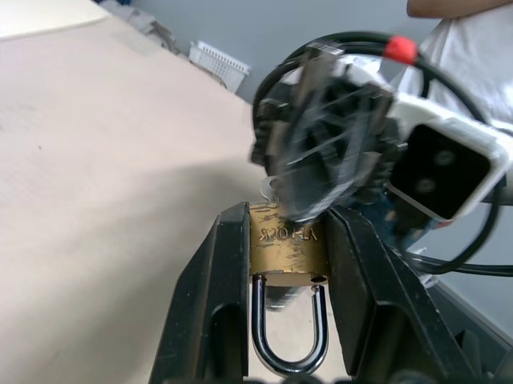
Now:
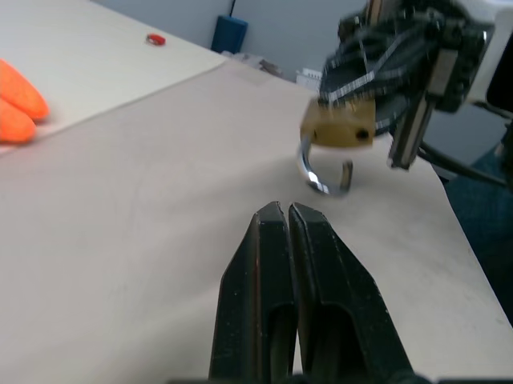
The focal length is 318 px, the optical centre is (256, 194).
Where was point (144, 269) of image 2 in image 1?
out of view
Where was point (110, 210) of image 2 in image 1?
out of view
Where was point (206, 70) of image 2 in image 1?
[78, 23]
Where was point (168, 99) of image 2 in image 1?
[17, 54]
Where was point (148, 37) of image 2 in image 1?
out of view
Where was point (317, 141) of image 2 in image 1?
moved
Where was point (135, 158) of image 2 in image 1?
out of view
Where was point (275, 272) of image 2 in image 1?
on the gripper
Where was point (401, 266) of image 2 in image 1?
hidden
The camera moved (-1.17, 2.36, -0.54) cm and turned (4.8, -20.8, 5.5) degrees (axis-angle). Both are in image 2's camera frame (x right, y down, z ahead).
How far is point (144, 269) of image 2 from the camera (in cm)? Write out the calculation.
In image 1: out of view, so can't triangulate
Depth ≈ 17.6 cm
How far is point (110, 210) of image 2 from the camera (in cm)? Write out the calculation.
In image 1: out of view, so can't triangulate
Depth ≈ 20.4 cm
